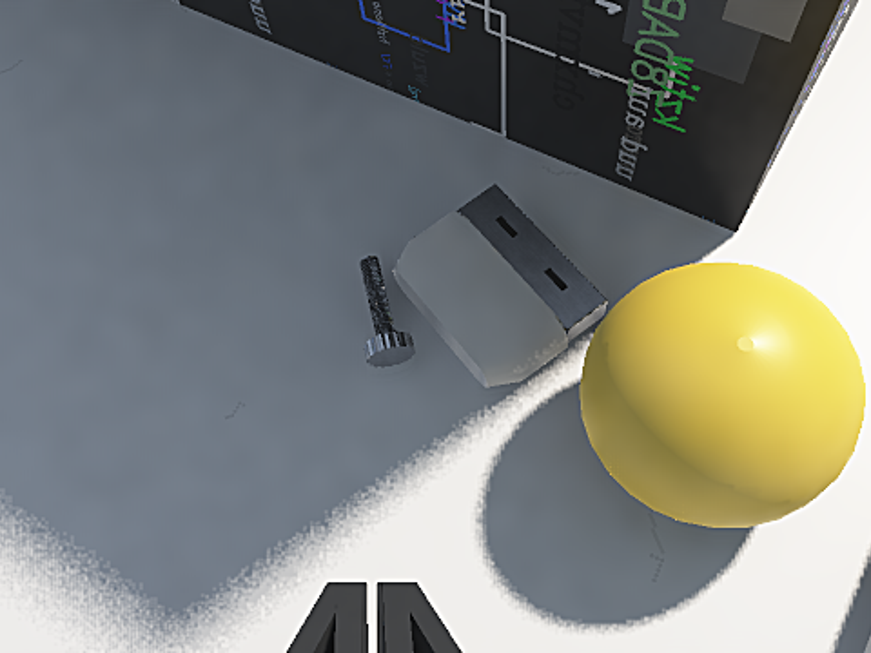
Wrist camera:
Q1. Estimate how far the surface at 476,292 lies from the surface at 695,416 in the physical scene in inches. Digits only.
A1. 2.1

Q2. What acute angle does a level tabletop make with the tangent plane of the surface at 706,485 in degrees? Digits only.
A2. 62

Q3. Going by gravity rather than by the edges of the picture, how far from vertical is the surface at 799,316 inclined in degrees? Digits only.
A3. 61

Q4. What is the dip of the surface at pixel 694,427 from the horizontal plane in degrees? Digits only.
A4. 37

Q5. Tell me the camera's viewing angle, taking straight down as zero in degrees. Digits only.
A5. 24

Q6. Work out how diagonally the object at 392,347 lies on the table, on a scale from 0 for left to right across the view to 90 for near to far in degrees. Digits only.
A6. 77

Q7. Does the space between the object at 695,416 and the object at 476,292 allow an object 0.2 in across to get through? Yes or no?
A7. Yes.

